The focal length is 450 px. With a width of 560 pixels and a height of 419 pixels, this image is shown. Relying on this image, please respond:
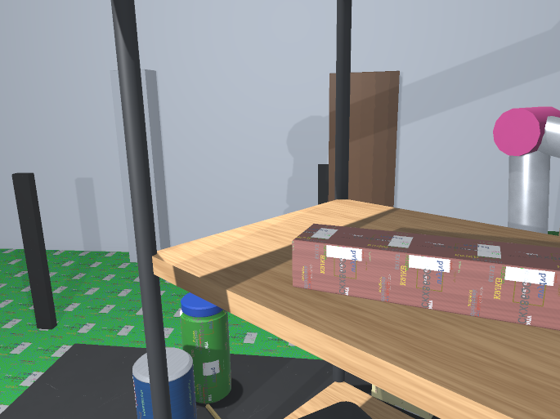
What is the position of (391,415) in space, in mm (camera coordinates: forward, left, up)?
(594, -145, -270)

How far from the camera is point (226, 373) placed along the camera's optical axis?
25.42 inches

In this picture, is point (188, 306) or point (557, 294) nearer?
point (557, 294)

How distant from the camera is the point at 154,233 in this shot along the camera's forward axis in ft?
1.294

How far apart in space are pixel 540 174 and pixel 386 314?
400mm

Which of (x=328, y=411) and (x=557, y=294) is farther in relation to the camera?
(x=328, y=411)

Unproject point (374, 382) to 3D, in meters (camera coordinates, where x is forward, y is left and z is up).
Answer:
(0.243, -0.051, -0.093)

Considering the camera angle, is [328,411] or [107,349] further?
[107,349]

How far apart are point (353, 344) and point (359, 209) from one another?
305 mm

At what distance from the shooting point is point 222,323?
0.623 metres

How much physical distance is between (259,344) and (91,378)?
6.179 ft

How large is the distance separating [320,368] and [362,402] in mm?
115

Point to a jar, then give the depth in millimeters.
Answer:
(207, 347), 615 millimeters

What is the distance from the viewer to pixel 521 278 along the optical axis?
264 mm

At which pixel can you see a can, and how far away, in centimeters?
(178,399), 53.5 centimeters

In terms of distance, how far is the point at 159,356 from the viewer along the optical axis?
0.418 m

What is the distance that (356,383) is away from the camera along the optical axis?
687 mm

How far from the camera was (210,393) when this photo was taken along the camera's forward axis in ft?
2.077

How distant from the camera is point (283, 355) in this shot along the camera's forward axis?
240.0 centimetres
